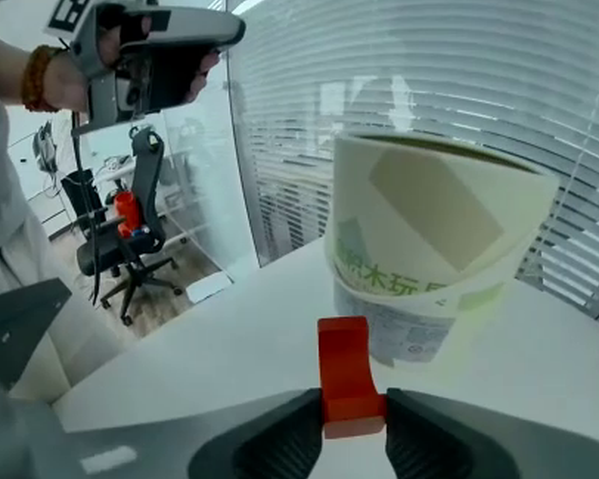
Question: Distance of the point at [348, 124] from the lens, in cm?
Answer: ~47.1 centimetres

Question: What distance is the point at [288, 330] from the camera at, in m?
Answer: ~0.234 metres

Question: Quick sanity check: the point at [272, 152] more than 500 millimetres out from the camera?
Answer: Yes

